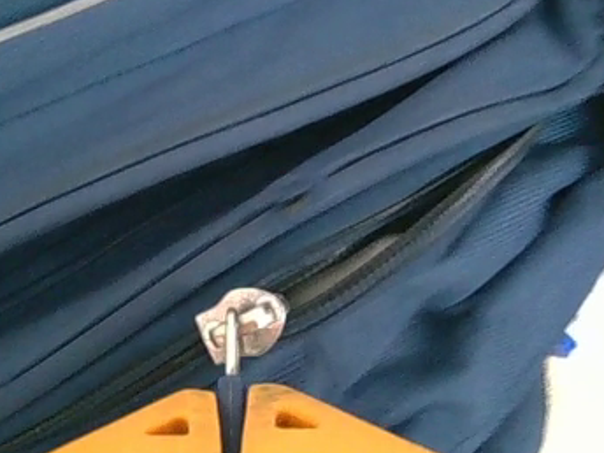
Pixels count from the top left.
Of point (255, 394) and point (304, 115), the shallower in depth is point (255, 394).
The distance between the lens and point (318, 104) is 14.9 cm.
The actual distance between point (304, 115) and point (318, 104) is close to 0.4 cm.
From the viewpoint, point (589, 357) is farther than point (278, 413) by approximately 18.7 cm.
